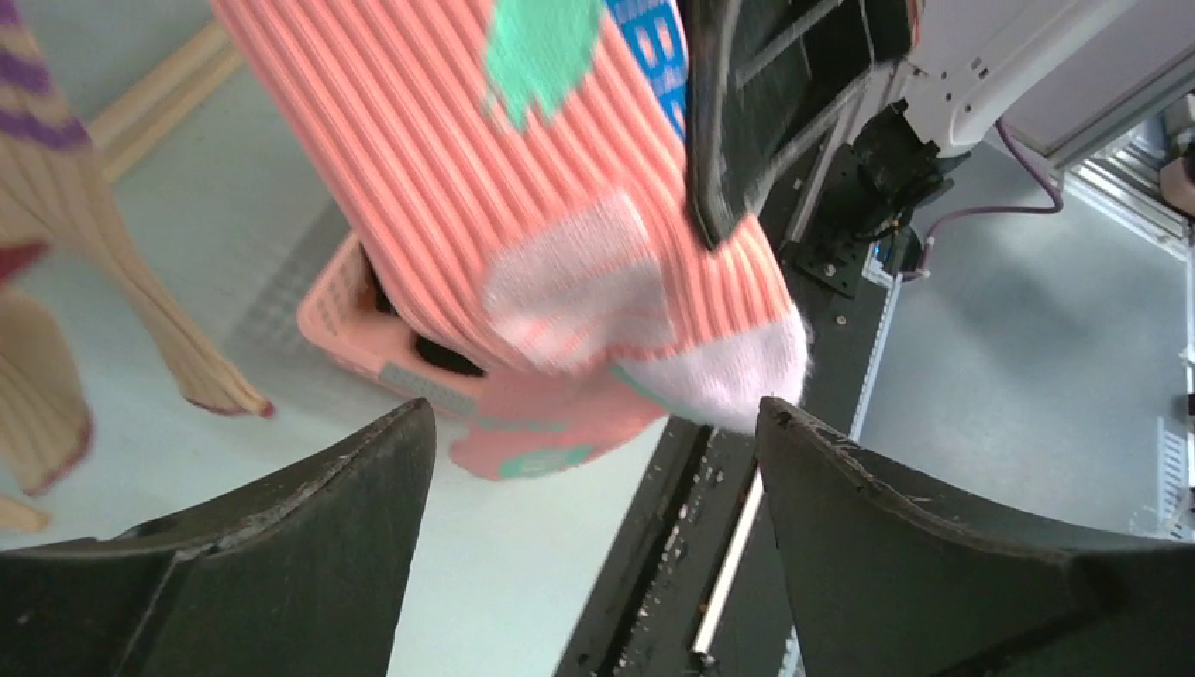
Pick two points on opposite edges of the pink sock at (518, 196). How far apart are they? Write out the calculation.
Real size ≈ 6.6 cm
Endpoints: (378, 272), (665, 118)
Apparent size = √((665 - 378)² + (272 - 118)²) = 326 px
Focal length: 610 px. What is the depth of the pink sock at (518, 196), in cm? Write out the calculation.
Depth = focal length × real size / apparent size = 610 × 6.6 / 326 = 12.3 cm
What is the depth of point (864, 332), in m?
0.60
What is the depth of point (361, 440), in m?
0.11
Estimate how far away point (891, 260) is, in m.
0.65
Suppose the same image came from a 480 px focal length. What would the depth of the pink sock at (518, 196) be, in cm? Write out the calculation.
Depth = focal length × real size / apparent size = 480 × 6.6 / 326 = 9.7 cm
